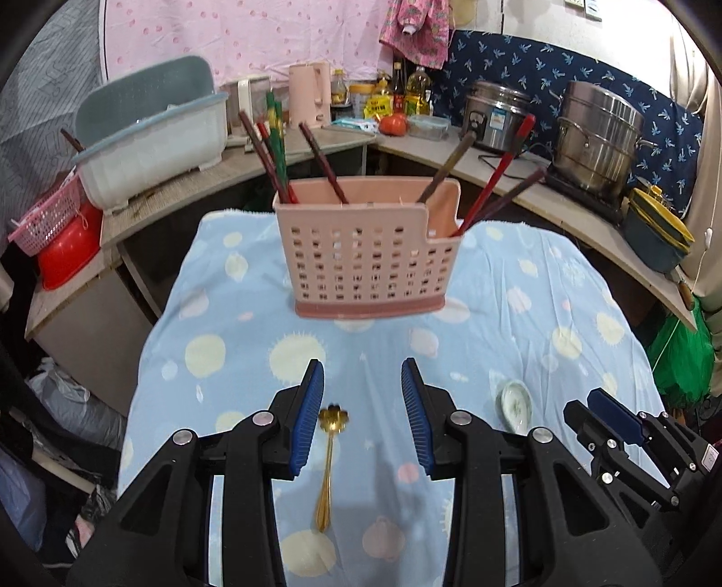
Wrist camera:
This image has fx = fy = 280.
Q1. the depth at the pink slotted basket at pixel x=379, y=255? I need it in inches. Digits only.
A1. 10.6

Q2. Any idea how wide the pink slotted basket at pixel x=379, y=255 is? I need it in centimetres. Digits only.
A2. 17.7

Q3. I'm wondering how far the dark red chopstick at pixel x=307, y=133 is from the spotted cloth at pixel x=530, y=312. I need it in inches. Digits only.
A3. 13.9

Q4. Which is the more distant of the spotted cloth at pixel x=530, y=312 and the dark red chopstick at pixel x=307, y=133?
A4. spotted cloth

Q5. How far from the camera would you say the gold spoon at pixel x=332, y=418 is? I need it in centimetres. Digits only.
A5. 23.3

